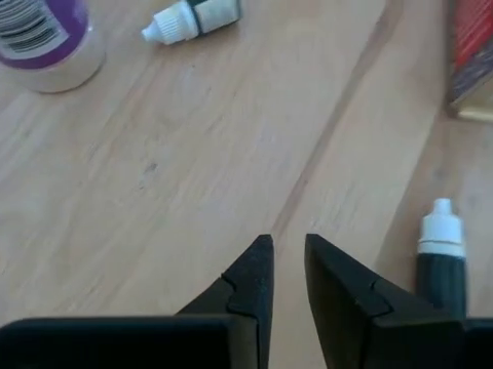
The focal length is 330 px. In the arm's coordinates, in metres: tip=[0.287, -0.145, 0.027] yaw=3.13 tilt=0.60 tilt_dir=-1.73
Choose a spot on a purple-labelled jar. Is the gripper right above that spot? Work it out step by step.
Purple-labelled jar: pixel (37, 35)
Where the gripper would land: (269, 252)
Offset right in the picture ≈ -0.093 m
Offset up in the picture ≈ 0.080 m
Picture right, in the arm's axes = (cos(yaw), sin(yaw)) = (cos(3.13), sin(3.13)) = (-1.000, 0.012)
Picture up, in the arm's axes = (-sin(yaw), cos(yaw)) = (-0.012, -1.000)
Move = offset right × picture right + offset up × picture up = -0.093 × (-1.000, 0.012) + 0.080 × (-0.012, -1.000) = (0.092, -0.081) m
New position = tip + move = (0.287, -0.145) + (0.092, -0.081) = (0.379, -0.226) m
Length of the move = √(0.092² + (-0.081)²) = 0.123 m
Lined up (within 0.02 m)? 0.123 ≥ 0.02, so no
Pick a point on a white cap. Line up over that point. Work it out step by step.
White cap: pixel (172, 29)
Where the gripper would land: (269, 252)
Offset right in the picture ≈ -0.047 m
Offset up in the picture ≈ 0.103 m
Picture right, in the arm's axes = (cos(yaw), sin(yaw)) = (cos(3.13), sin(3.13)) = (-1.000, 0.012)
Picture up, in the arm's axes = (-sin(yaw), cos(yaw)) = (-0.012, -1.000)
Move = offset right × picture right + offset up × picture up = -0.047 × (-1.000, 0.012) + 0.103 × (-0.012, -1.000) = (0.046, -0.104) m
New position = tip + move = (0.287, -0.145) + (0.046, -0.104) = (0.333, -0.249) m
Length of the move = √(0.046² + (-0.104)²) = 0.114 m
Lined up already (within 0.02 m)? 0.114 ≥ 0.02, so no
